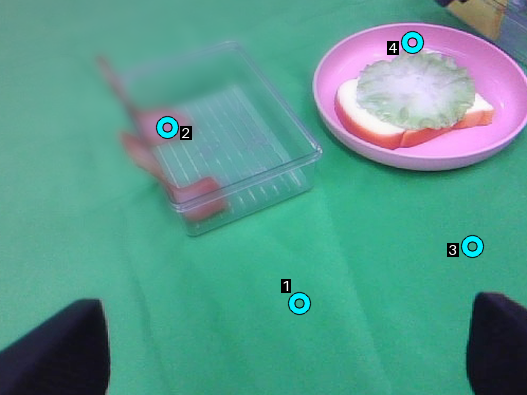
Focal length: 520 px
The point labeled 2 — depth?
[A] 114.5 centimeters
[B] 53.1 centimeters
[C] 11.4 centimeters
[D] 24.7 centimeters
B
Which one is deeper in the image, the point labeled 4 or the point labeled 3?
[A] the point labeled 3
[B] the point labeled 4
B
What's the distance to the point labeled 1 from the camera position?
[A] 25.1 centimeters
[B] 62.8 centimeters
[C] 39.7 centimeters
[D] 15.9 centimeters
C
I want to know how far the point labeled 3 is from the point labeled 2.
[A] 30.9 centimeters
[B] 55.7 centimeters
A
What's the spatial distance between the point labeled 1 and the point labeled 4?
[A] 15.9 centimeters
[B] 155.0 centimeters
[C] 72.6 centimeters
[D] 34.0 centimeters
D
